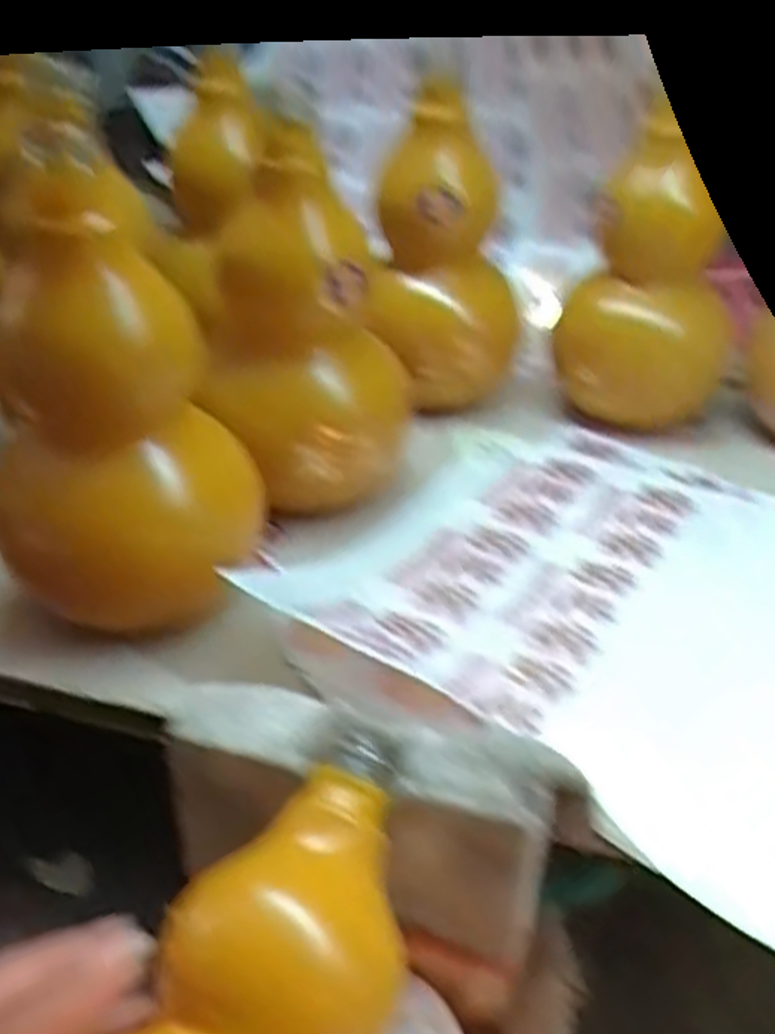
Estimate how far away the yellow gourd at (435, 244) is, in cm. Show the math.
Edge pixels: (422, 81), (477, 405)
Real span ≈ 17.7 cm
Span in the image = sqrt((477 - 422)^2 + (405 - 81)^2) = 329 px
Focal length ≈ 970 px
Depth = focal length * real span / span in the image = 970 * 17.7 / 329 = 52.2 cm
